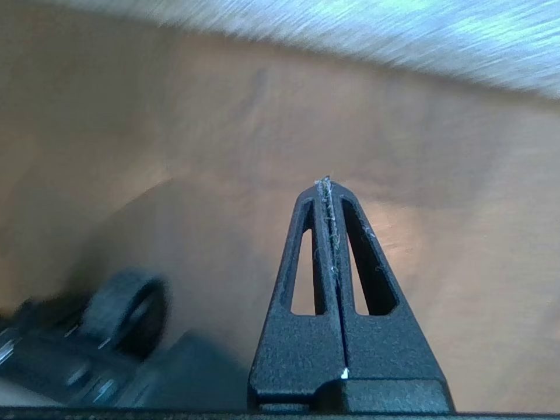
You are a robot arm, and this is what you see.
- How far is the surface at (200, 262) located from the surface at (457, 27)? Measure in centimeters.
- roughly 43 centimetres
- What depth would a depth sensor at the camera report for the surface at (481, 297)? Measure in centimeters.
- The depth is 44 centimetres.
- What distance separates the surface at (200, 262) from the camera? Measure in centimeters.
- Roughly 56 centimetres from the viewpoint.
- the depth at the surface at (136, 241)? Measure in centimeters.
- I'd estimate 58 centimetres.
- What distance is the surface at (445, 202) from the camera at? Measure in centimeters.
- It's 40 centimetres away.
- farther from camera: the surface at (457, 27) or the surface at (234, 139)?
- The more distant is the surface at (234, 139).
